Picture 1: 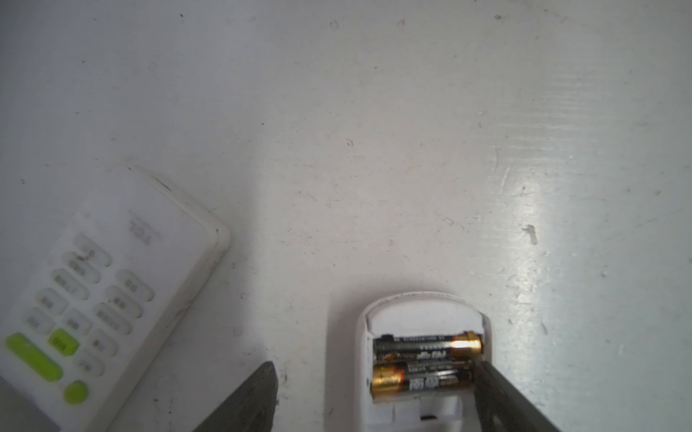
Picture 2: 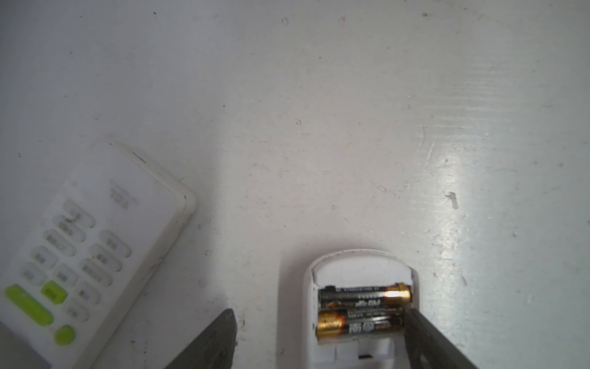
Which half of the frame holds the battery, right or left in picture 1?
right
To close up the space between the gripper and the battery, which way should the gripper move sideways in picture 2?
right
